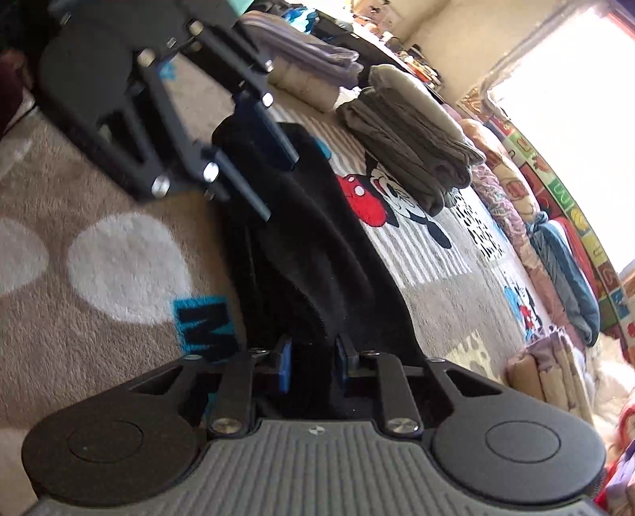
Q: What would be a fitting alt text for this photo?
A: Robot grippers work with dark fabric on a patterned blanket, with piles of folded cloth nearby.
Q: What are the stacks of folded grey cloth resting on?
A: The patterned blanket
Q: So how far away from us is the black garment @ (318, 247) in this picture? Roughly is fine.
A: 7 in
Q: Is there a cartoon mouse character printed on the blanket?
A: Yes, a cartoon mouse character is printed on the striped part of the blanket.
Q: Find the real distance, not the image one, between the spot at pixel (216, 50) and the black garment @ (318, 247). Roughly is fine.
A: 5 in
